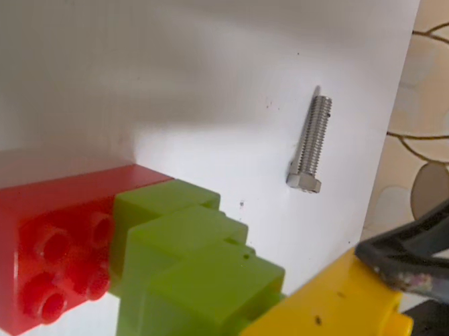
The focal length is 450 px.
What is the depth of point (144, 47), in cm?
15.3
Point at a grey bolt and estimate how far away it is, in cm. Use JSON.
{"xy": [300, 178], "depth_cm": 30.5}
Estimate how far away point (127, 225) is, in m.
0.130
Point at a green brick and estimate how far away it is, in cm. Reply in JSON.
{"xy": [220, 289], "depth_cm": 9.7}
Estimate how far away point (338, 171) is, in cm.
42.9
